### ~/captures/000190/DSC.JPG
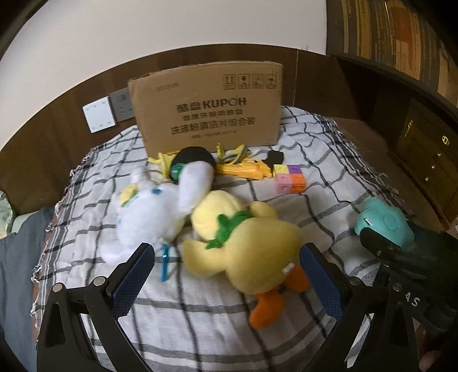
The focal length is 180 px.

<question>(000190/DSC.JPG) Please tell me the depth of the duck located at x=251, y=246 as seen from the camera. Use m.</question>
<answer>0.121 meters</answer>
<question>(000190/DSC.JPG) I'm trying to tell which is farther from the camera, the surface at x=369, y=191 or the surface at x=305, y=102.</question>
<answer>the surface at x=305, y=102</answer>
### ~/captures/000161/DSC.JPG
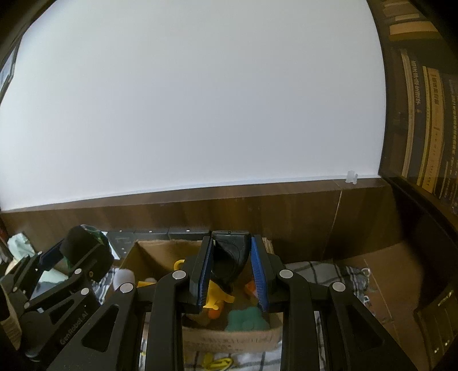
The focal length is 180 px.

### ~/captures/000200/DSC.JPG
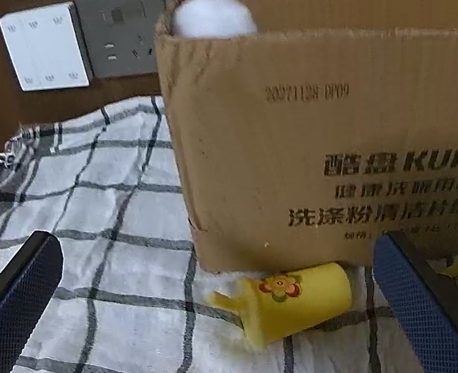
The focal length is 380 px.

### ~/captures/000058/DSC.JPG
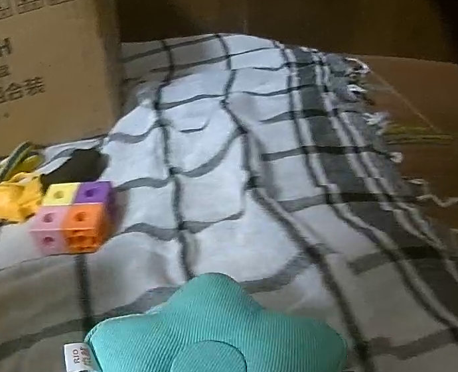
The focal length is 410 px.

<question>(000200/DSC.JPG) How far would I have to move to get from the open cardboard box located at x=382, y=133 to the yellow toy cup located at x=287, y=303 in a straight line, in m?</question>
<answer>0.094 meters</answer>
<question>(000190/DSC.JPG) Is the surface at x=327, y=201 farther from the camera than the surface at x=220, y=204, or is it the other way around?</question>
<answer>the surface at x=327, y=201</answer>
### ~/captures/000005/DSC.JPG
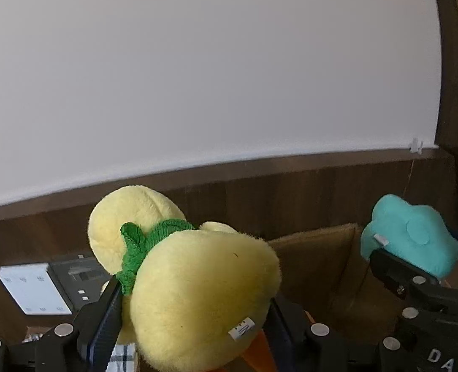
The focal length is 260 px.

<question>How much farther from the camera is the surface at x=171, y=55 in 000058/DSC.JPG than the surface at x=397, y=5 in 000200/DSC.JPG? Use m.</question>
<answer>0.184 meters</answer>
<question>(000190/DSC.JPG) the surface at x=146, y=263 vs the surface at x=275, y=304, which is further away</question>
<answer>the surface at x=275, y=304</answer>
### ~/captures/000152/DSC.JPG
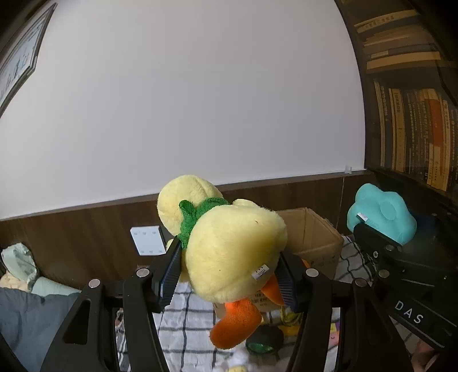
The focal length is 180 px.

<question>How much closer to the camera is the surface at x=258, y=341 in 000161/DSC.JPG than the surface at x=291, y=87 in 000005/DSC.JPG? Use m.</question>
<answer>0.136 meters</answer>
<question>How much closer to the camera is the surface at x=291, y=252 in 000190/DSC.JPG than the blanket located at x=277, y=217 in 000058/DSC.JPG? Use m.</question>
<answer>0.088 meters</answer>
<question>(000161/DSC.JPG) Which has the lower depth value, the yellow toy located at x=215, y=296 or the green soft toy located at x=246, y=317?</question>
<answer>the yellow toy</answer>
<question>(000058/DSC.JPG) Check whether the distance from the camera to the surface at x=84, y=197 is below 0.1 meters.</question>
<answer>no</answer>
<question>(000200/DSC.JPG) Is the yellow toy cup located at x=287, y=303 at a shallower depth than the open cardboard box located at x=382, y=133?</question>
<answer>no</answer>
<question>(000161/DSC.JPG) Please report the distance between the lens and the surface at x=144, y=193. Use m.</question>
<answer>0.332 meters</answer>
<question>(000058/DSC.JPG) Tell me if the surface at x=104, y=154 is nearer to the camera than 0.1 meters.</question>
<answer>no</answer>
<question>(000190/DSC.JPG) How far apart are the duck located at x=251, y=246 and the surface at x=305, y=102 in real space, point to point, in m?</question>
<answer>0.505 meters</answer>
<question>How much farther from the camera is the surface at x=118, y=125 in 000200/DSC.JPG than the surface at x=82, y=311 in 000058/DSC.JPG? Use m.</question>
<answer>0.175 meters</answer>
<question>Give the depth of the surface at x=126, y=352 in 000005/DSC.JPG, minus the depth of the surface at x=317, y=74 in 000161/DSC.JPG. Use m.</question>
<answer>0.048 meters</answer>
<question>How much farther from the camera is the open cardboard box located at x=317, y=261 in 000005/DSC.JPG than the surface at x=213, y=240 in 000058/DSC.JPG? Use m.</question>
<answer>0.071 meters</answer>
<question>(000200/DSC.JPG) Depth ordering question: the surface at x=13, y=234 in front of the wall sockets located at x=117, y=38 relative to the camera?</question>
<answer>yes</answer>
